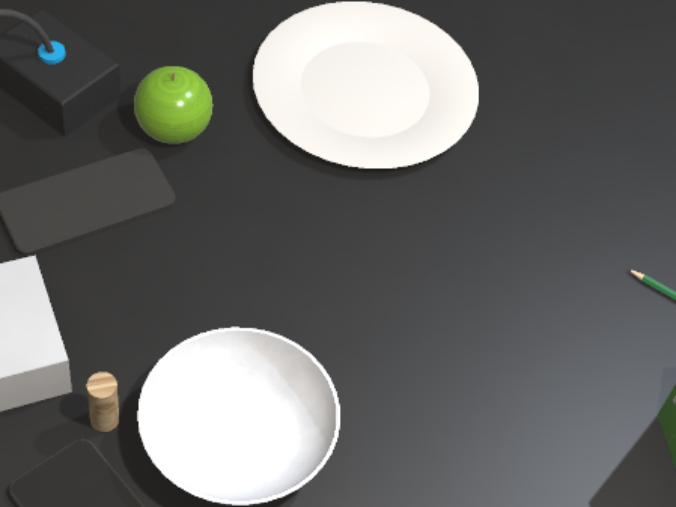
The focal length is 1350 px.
Operator: So how far is the bowl at (238, 415) from the surface at (410, 83) (inches)? No need to be exact. Write numbers in words.
Robot: Seventeen inches
Operator: Camera-to-bowl at (238, 415) range (inches)? No need to be exact. Write numbers in words.
Robot: Forty-five inches
Operator: Compare the depth of the surface at (490, 146) and the surface at (179, 425). Which is farther?
Robot: The surface at (490, 146)
Operator: From the camera's point of view, is the plate at (365, 85) or the surface at (595, 432) farther away?
Robot: The plate at (365, 85)
Operator: Is the surface at (410, 83) nearer than 20 inches to the camera or not? Reply YES or NO.
Robot: NO
